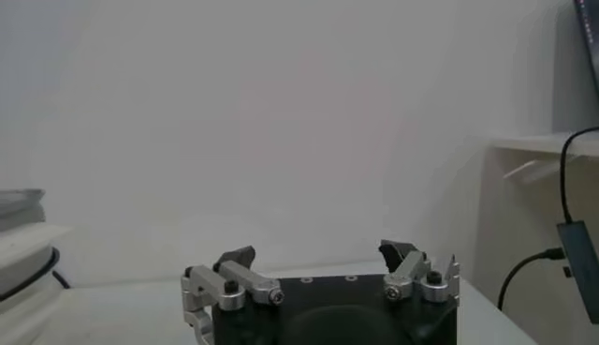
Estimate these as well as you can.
Next, the distance between the spot at (314, 274) and the spot at (267, 238). In centimetres, please.
11.5 cm
please estimate depth for the spot at (58, 203)
In centimetres, please.
56.3 cm
What's the range from the camera to the spot at (441, 197) in centimetres?
63.4 cm
If you measured straight from the spot at (365, 114) to the spot at (527, 181) with a ruler, what would you get in centimetres?
36.3 cm
What is the depth value of the spot at (314, 274) in centimetres?
59.7 cm
